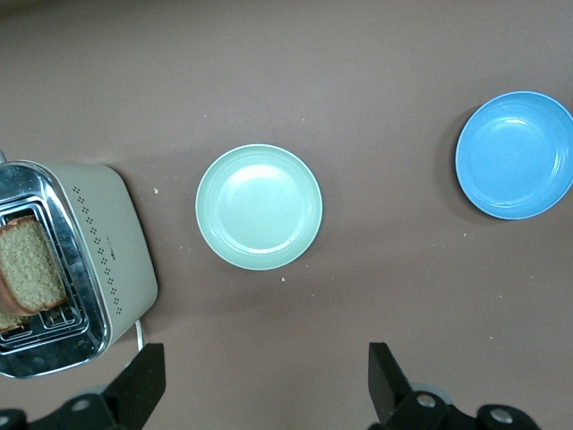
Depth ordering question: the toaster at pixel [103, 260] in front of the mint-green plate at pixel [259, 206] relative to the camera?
yes
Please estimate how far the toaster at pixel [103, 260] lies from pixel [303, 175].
304mm
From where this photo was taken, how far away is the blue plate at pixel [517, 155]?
550mm
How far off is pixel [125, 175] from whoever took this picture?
560mm
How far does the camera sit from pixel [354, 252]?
581mm
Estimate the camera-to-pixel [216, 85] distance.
544mm
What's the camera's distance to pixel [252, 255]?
568mm
